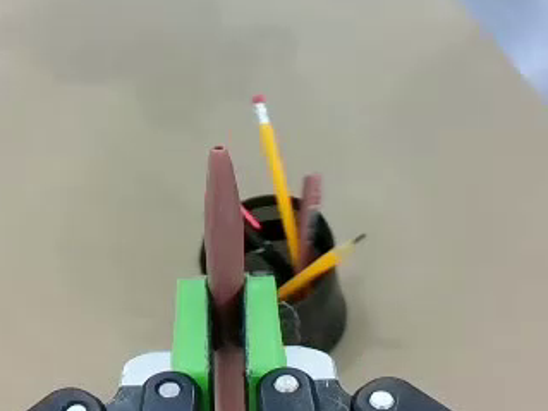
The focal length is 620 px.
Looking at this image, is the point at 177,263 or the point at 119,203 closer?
the point at 177,263

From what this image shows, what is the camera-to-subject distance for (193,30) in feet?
2.155

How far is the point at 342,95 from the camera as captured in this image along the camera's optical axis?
1.858ft

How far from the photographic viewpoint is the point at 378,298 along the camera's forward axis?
451 mm

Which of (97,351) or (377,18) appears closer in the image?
(97,351)

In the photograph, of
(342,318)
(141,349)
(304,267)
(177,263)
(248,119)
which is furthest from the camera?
(248,119)

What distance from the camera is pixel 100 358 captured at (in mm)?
460

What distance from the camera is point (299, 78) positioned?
589 mm

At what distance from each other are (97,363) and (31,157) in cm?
24.3

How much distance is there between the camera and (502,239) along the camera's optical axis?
0.458m

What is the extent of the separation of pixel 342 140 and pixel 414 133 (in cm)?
6.3

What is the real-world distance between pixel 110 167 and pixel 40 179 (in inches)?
2.94

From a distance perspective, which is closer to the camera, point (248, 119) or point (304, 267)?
point (304, 267)

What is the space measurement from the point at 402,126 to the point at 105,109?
296mm

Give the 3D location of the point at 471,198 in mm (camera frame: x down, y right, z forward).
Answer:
(-3, 158, 482)

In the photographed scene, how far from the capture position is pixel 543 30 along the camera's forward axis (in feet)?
6.188

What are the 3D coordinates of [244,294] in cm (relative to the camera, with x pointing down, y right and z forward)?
(2.0, -0.6, 13.8)

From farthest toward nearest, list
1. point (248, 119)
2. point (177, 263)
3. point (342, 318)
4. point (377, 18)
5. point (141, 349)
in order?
point (377, 18)
point (248, 119)
point (177, 263)
point (141, 349)
point (342, 318)

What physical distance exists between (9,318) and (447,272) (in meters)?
0.357

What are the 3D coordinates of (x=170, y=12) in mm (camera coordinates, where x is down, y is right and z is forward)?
(-220, -117, 683)

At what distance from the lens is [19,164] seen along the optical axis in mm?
590

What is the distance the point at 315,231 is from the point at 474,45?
0.309 metres

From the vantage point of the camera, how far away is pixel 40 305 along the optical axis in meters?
0.495
